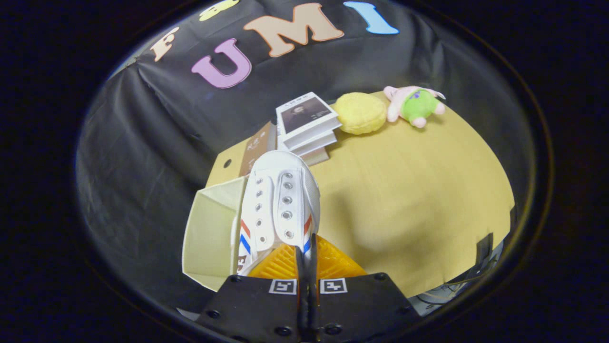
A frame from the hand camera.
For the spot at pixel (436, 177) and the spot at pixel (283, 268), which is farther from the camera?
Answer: The spot at pixel (436, 177).
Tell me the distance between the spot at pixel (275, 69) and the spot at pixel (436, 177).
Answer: 83.9cm.
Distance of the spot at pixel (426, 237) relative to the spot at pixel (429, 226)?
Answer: 2.8cm.
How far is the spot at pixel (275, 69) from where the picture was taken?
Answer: 59.0cm.
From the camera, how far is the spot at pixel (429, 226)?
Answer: 24.4cm.
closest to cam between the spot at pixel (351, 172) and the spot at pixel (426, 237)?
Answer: The spot at pixel (426, 237).
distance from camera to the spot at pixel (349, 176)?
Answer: 39.4cm.
